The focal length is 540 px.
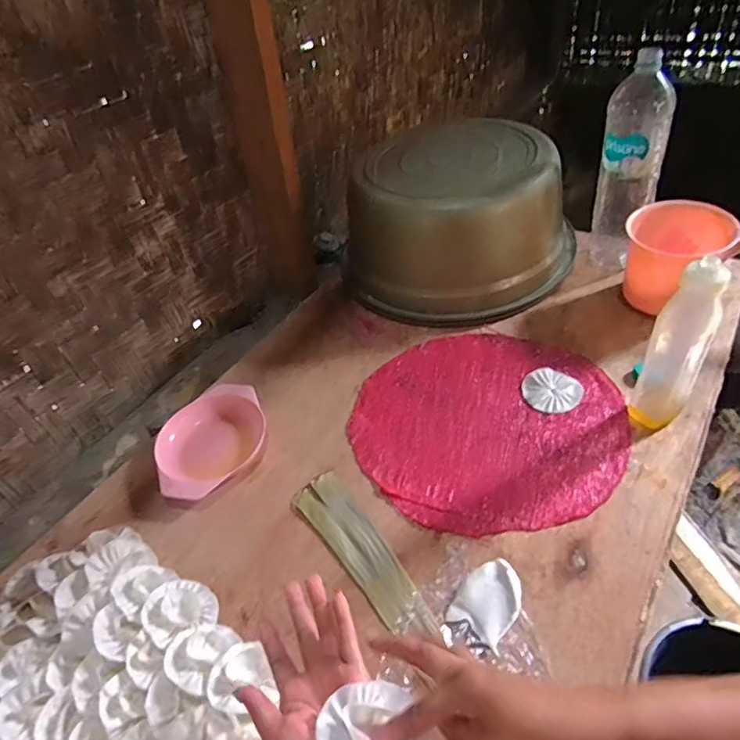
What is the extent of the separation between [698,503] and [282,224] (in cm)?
144.0

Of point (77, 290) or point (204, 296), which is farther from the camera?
point (204, 296)

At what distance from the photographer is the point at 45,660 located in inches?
21.27

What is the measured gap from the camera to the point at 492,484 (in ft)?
2.114

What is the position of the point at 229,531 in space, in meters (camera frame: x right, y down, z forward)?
(-0.170, 0.195, 0.650)

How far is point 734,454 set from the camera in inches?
66.02

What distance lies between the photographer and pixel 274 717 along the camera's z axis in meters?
0.391

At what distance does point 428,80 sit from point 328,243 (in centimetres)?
52.5

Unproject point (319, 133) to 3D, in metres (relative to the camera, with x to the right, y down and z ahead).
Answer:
(-0.101, -0.476, 1.081)

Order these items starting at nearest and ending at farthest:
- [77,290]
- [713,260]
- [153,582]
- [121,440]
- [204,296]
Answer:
[713,260] < [153,582] < [77,290] < [121,440] < [204,296]

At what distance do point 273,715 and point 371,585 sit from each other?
200 mm

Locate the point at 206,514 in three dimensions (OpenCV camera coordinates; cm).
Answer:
(-20.5, 18.1, 67.4)

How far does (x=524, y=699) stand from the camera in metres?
0.345

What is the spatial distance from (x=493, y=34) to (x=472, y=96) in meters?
0.175

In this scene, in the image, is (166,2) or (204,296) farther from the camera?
(204,296)

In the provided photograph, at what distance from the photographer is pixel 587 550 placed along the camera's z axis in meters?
0.569

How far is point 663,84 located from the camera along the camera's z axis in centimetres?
70.8

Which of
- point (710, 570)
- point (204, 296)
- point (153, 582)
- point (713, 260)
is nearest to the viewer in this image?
point (713, 260)

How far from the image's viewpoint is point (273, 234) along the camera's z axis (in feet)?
3.388

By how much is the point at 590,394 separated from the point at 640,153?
13.56 inches

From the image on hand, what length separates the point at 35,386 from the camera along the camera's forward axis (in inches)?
31.46

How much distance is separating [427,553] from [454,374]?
27.5cm
